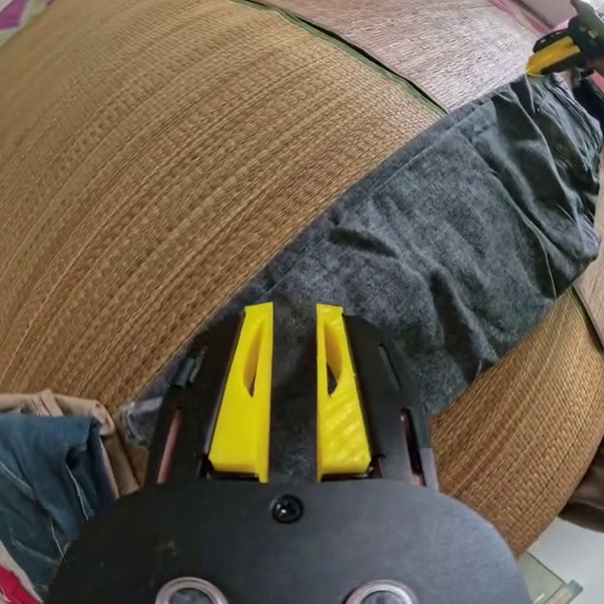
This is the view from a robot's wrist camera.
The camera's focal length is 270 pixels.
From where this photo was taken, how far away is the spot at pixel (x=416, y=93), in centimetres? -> 38.3 centimetres
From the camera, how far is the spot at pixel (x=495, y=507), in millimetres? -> 324 millimetres
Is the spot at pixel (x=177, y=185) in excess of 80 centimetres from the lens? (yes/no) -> no
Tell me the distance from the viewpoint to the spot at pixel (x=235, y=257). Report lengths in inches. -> 13.2 inches
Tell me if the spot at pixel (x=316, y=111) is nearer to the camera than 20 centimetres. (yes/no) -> no
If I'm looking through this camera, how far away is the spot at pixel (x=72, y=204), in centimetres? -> 32.0 centimetres
